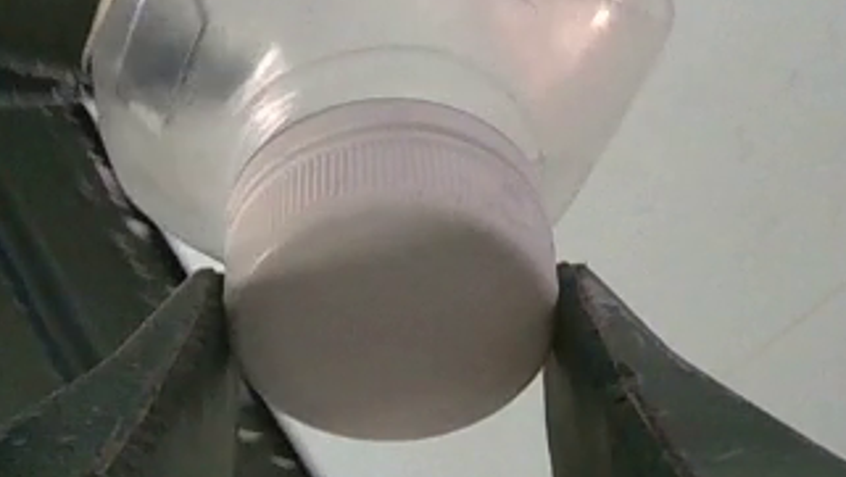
[request] Looking at this image, is the white cap at (394, 285) too wide for a gripper whose fingers open to 2 centimetres? Reply YES or NO.
[reply] YES
[request] To bring the white cap at (394, 285) over to the bottle, does the robot need to move it down or up in the image?
[reply] up
